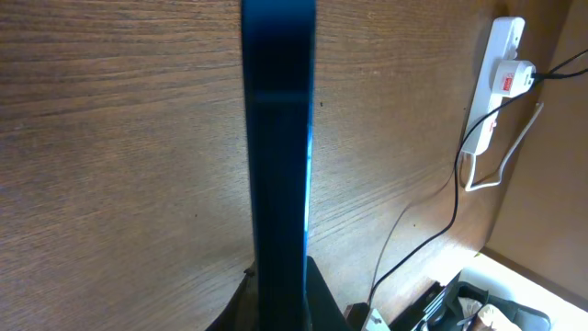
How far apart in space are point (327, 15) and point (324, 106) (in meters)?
0.073

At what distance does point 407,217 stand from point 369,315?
0.605 feet

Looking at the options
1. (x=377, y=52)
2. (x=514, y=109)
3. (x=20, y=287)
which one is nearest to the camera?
(x=20, y=287)

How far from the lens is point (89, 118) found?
0.514 ft

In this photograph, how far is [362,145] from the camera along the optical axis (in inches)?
12.57

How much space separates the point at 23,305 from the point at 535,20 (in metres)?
0.774

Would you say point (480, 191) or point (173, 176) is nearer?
point (173, 176)

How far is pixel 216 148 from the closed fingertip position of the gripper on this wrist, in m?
0.135

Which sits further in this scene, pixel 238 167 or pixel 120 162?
pixel 238 167

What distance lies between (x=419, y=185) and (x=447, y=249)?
0.948 ft

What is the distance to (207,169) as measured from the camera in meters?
0.211

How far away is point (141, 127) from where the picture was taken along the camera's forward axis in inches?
6.88

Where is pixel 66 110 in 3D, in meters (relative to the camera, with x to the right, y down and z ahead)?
(-0.115, -0.028, 0.149)

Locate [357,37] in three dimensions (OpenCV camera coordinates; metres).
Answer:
(0.056, -0.114, 0.264)

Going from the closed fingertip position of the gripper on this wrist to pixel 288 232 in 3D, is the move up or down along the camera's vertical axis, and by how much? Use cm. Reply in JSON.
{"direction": "up", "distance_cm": 2.1}

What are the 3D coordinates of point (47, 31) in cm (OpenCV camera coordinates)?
(-11.4, -6.2, 13.6)

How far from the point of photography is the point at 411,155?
1.303 feet

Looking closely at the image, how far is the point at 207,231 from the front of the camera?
0.227m

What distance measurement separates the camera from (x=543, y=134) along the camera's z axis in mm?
724

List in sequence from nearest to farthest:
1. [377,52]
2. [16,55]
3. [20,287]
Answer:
[16,55] → [20,287] → [377,52]

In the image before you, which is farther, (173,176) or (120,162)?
(173,176)

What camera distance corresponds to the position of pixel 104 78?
15.5 centimetres

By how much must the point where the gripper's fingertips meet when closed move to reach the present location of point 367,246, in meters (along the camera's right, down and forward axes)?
(0.098, 0.074, 0.305)

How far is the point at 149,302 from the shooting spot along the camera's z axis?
21.4 centimetres

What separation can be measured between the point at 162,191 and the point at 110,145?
4.3 cm

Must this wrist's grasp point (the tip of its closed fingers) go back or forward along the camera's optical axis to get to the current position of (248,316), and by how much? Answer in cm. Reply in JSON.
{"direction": "back", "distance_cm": 3.7}
